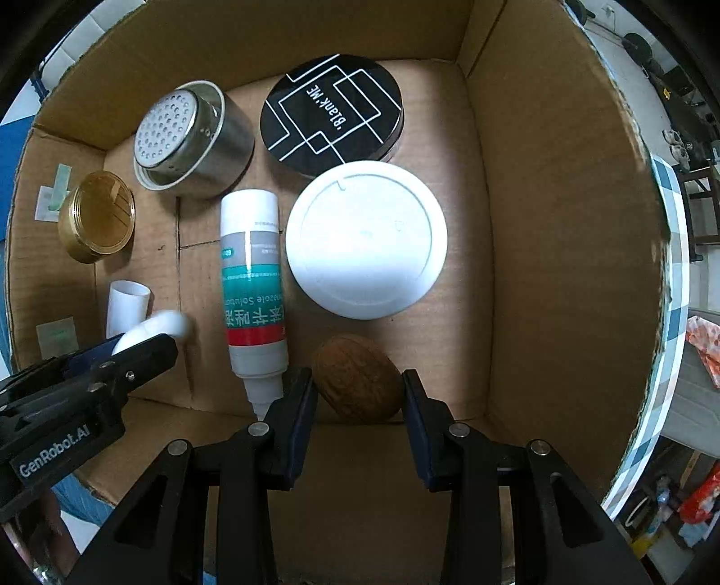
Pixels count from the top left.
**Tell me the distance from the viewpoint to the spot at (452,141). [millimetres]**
137 millimetres

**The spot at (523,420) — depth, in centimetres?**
11.4 centimetres

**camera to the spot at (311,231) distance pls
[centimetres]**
11.2 centimetres

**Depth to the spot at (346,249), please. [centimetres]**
11.2 centimetres

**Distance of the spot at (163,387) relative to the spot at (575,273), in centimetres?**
26.4 centimetres

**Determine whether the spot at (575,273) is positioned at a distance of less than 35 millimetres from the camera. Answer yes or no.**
No

